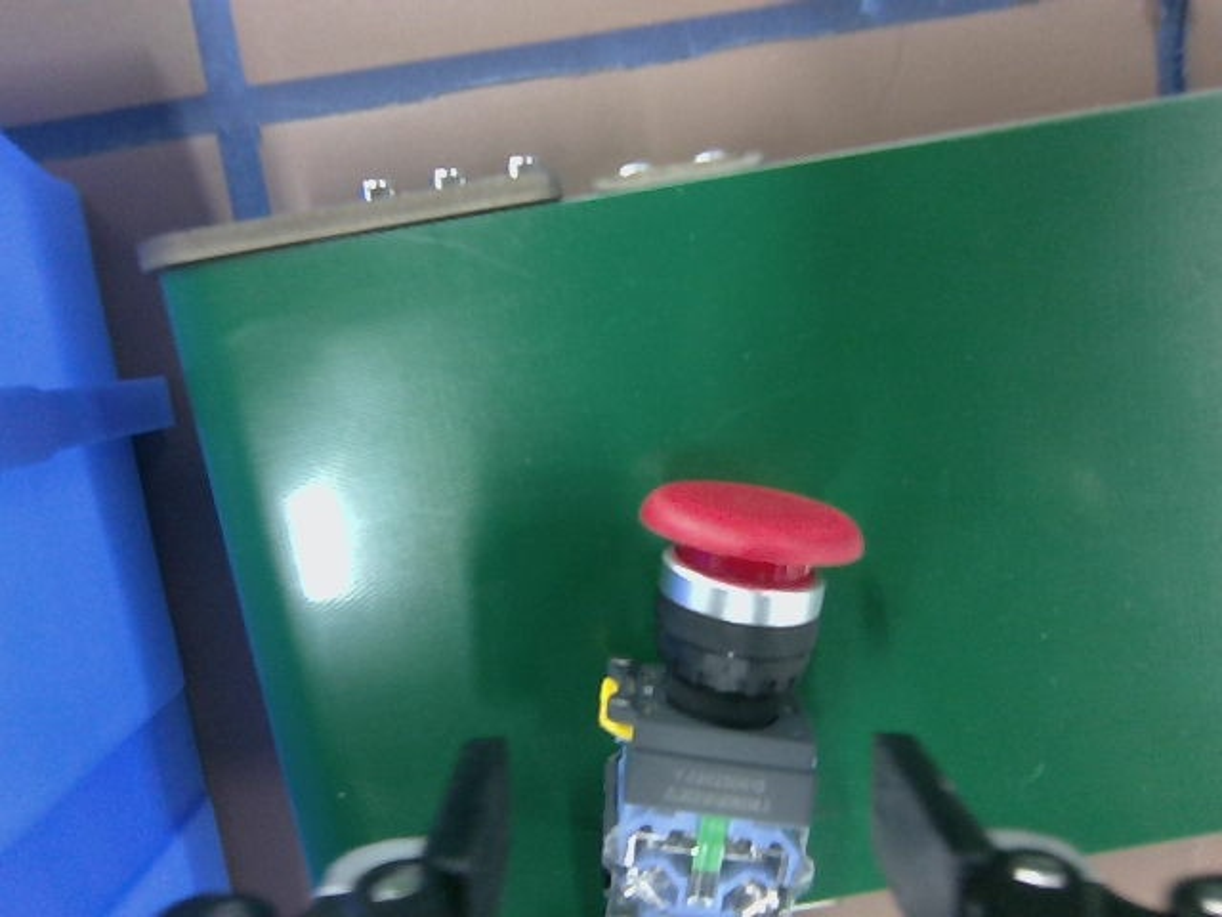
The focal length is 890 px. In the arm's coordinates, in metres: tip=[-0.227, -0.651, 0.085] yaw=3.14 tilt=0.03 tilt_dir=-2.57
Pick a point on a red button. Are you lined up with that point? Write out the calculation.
Red button: pixel (739, 533)
Spot straight below the gripper: (685, 779)
Gap right in the picture ≈ 0.011 m
Gap up in the picture ≈ 0.045 m
Picture right, in the arm's axes = (cos(yaw), sin(yaw)) = (cos(3.14), sin(3.14)) = (-1.000, 0.002)
Picture up, in the arm's axes = (-sin(yaw), cos(yaw)) = (-0.002, -1.000)
Move = gap right * picture right + gap up * picture up = 0.011 * (-1.000, 0.002) + 0.045 * (-0.002, -1.000) = (-0.011, -0.045) m
New position = tip + move = (-0.227, -0.651) + (-0.011, -0.045) = (-0.238, -0.696) m
Length of the move = sqrt((-0.011)^2 + (-0.045)^2) = 0.046 m
Lined up (within 0.02 m)? 0.046 >= 0.02, so no
